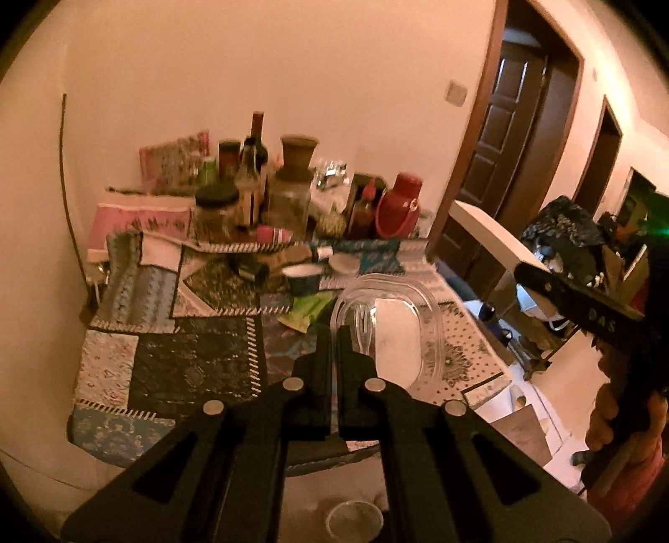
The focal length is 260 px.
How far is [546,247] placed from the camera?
112.6cm

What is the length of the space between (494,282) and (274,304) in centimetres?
171.6

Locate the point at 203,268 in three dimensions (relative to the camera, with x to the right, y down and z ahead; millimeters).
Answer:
(-252, -1, 452)

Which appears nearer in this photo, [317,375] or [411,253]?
[317,375]

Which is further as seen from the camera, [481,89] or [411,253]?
[481,89]

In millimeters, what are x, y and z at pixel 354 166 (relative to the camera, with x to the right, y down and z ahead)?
(68, -344, 812)

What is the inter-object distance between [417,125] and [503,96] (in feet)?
3.706

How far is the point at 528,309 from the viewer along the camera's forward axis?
3.743ft

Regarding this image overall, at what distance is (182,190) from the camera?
56.7cm

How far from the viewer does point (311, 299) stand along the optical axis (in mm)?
433

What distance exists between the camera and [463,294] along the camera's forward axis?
1726mm

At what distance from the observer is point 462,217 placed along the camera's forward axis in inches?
9.00

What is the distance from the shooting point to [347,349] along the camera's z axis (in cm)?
10.4

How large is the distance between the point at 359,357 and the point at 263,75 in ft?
2.467

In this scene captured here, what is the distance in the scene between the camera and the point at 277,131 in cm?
66.7

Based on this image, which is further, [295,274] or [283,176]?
[283,176]

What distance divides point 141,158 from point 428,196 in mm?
1042

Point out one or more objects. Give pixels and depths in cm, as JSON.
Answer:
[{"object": "patchwork-clothed table", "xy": [175, 364], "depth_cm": 30.7}]
